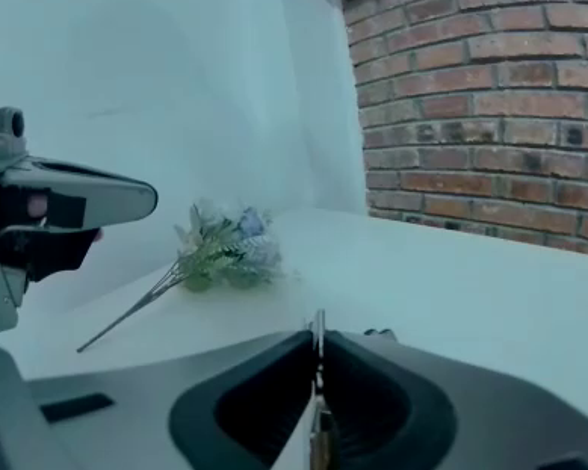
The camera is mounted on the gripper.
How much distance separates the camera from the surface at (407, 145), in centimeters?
51
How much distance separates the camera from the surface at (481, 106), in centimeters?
34
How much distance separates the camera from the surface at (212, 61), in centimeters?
46
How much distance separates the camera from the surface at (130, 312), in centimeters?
28
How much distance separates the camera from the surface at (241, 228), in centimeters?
27
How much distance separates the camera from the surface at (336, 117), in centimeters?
54
